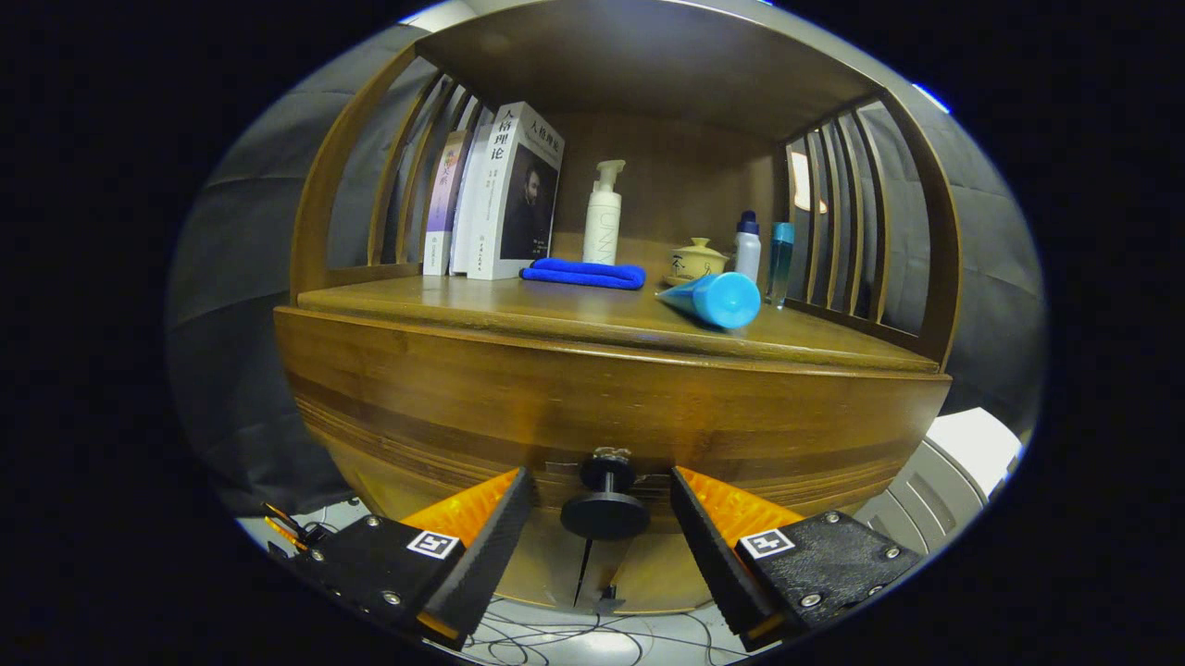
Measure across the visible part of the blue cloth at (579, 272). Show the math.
True size ≈ 13.6 cm
Edge pixels: (526, 268), (644, 278)
Apparent size = √((644 - 526)² + (278 - 268)²) = 118 px
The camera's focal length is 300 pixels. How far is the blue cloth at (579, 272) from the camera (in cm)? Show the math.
Distance = focal length × true size / apparent size = 300 × 13.6 / 118 = 34.6 cm
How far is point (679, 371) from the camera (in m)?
0.126
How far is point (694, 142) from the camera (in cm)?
40.3
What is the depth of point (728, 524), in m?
0.085
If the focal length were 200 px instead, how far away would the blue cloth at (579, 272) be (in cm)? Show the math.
Distance = focal length × true size / apparent size = 200 × 13.6 / 118 = 23.1 cm
